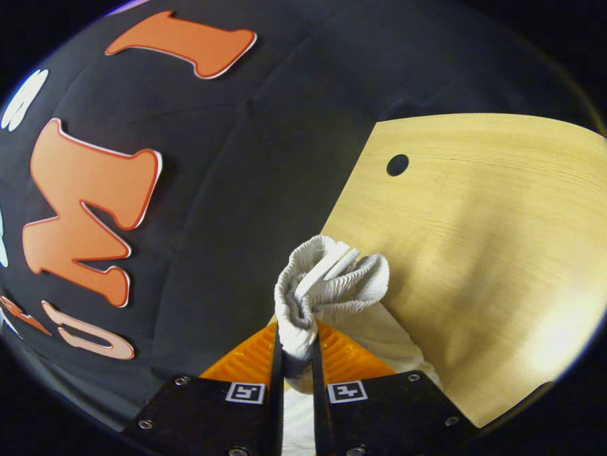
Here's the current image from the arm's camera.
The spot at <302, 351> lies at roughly 9.7 centimeters from the camera.
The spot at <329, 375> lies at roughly 7.2 centimeters from the camera.
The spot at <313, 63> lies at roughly 32.0 centimeters from the camera.
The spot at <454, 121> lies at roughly 27.4 centimeters from the camera.
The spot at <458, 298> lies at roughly 20.4 centimeters from the camera.
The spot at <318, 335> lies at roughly 11.1 centimeters from the camera.
